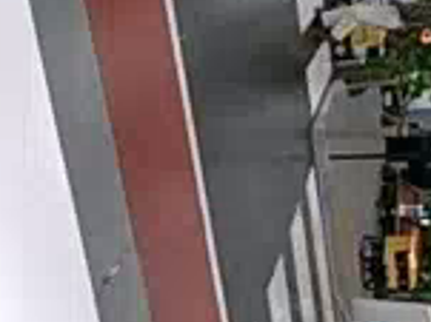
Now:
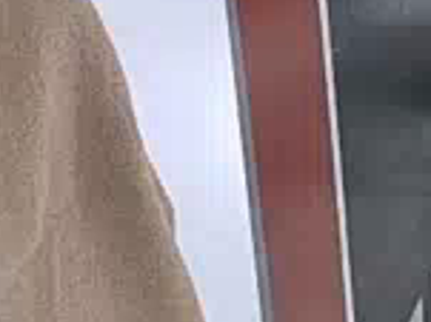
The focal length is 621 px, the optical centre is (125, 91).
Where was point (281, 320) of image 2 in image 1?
[150, 281]
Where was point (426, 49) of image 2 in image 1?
[268, 32]
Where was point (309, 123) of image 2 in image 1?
[162, 97]
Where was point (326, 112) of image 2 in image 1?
[177, 87]
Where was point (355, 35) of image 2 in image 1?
[199, 15]
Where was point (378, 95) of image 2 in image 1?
[225, 70]
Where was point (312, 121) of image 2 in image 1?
[164, 95]
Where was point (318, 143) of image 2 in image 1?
[172, 116]
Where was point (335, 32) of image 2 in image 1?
[180, 13]
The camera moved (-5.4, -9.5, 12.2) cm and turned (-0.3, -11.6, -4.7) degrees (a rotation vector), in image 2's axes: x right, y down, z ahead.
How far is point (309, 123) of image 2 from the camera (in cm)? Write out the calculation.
Same point in image 1: (162, 97)
Lens distortion: small
Without the rotation = (162, 97) rotated by (0.3, 11.6, 4.7) degrees = (291, 102)
Parallax in y = 102 - 123 = -21 px
Pixels from centre = 102 - 91 = 11 px
Depth = (focal length · move down - pixels from centre · move ahead) / parallax = (621 · (-9.5) - 11 · 12.2) / (-21) = (-5899.5 - 134.2) / (-21) = -6033.7 / (-21) = 287.3 cm
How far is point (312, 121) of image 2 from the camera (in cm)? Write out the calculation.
Same point in image 1: (164, 95)
Lens distortion: small
Without the rotation = (164, 95) rotated by (0.3, 11.6, 4.7) degrees = (293, 100)
Parallax in y = 100 - 121 = -21 px
Pixels from centre = 100 - 91 = 9 px
Depth = (focal length · move down - pixels from centre · move ahead) / parallax = (621 · (-9.5) - 9 · 12.2) / (-21) = (-5899.5 - 109.8) / (-21) = -6009.3 / (-21) = 286.2 cm
